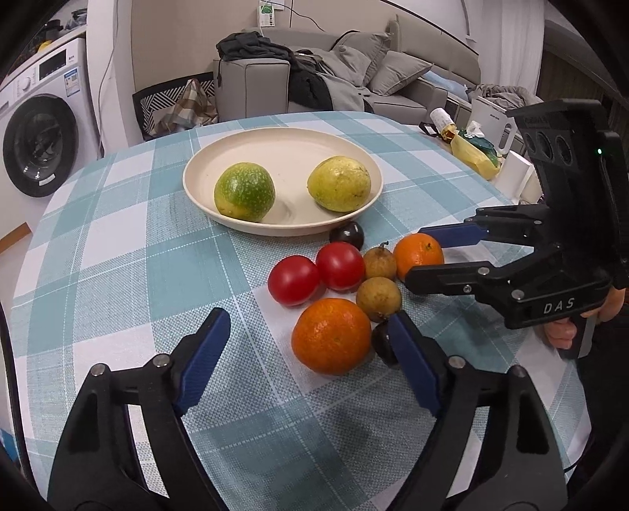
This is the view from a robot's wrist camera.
Operator: Is the red tomato at x=293, y=281 under 2cm across? (yes/no)
Robot: no
Operator: The cream plate at x=289, y=153 stays put while the small brown fruit at x=378, y=260 is moved to it. Is that move closer to the camera or farther from the camera?
Robot: farther
Operator: Thinking about the cream plate at x=289, y=153, would the dark purple fruit at x=350, y=233 need to go farther away from the camera or closer to the camera to end up in the same spot?
Robot: farther
Operator: Picture-wise, does getting the red tomato at x=293, y=281 to the cream plate at x=289, y=153 require moving it down or up?
Robot: up
Operator: Is the cream plate at x=289, y=153 a place that the red tomato at x=293, y=281 reaches by moving closer to the camera or farther from the camera?
Robot: farther
